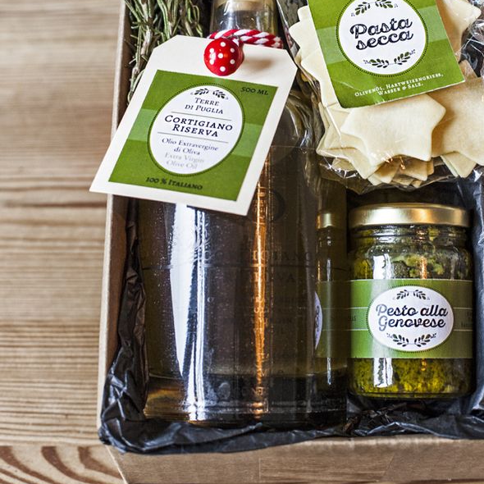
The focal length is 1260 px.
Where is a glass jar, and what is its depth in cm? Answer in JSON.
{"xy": [410, 302], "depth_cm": 61.0}
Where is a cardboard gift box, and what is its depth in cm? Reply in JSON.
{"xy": [317, 452], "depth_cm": 59.4}
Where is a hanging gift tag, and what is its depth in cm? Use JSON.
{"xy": [198, 129], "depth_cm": 60.7}
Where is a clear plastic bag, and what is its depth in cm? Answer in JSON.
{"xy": [458, 10], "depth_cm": 63.7}
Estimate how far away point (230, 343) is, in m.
0.609
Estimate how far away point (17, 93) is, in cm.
75.4
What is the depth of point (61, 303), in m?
0.697
